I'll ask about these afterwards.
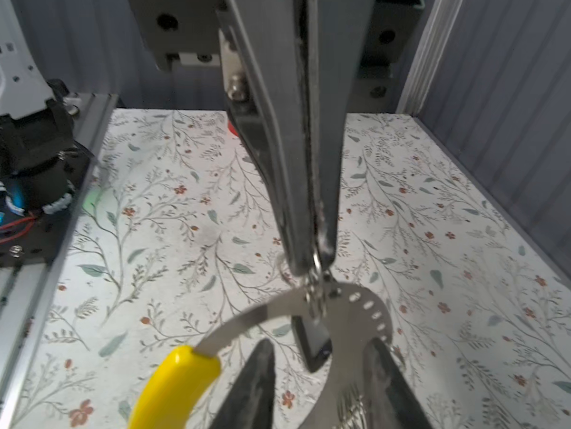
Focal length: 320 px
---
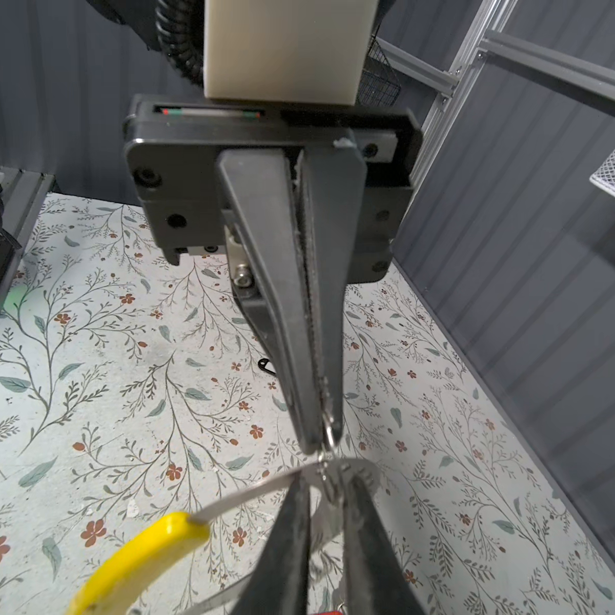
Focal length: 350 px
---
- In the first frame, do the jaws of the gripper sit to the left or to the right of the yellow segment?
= right
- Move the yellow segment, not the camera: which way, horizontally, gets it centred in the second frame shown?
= right
